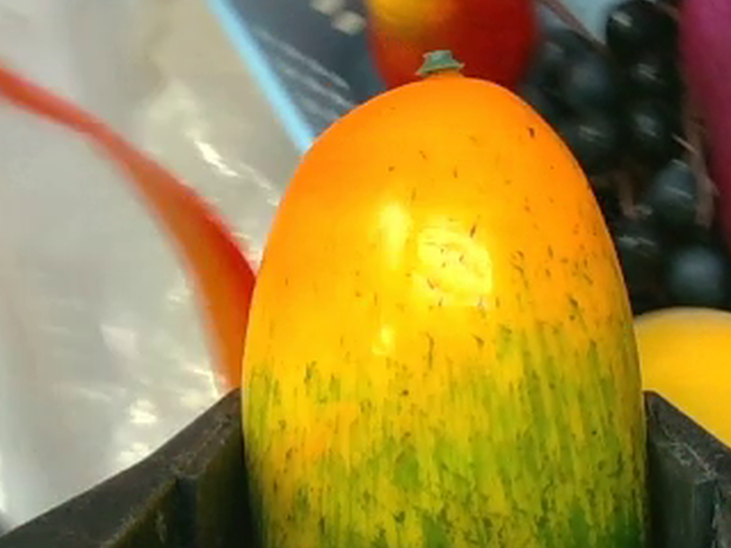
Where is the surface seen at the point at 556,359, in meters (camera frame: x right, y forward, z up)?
(0.023, 0.106, -0.010)

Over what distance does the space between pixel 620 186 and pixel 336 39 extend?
4.64 inches

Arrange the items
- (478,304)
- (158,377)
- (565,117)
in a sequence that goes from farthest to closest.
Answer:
(158,377)
(565,117)
(478,304)

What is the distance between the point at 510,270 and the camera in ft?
0.35

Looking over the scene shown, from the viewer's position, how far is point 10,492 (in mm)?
387

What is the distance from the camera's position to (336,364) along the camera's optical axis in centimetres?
10.8

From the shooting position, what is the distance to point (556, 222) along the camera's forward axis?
0.11 m

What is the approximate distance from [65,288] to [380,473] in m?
0.31

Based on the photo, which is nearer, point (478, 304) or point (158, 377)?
point (478, 304)

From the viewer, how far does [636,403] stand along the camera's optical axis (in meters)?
0.12

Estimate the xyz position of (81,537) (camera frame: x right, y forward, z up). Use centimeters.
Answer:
(-2.8, 8.9, -2.6)

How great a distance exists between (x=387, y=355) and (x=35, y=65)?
36.2cm

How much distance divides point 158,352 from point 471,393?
274 mm

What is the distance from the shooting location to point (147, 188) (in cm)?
38.0

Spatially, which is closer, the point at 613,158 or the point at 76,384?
the point at 613,158

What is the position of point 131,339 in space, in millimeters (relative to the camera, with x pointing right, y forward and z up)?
(-93, 368, -26)

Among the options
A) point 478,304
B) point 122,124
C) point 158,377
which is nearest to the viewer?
point 478,304

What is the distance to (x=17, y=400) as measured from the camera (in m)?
0.39

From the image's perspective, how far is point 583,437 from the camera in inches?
4.16

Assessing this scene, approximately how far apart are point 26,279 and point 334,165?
12.41 inches

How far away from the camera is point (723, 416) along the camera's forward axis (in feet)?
0.67

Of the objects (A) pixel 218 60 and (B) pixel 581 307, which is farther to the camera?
(A) pixel 218 60

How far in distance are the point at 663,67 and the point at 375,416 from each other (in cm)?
19.7
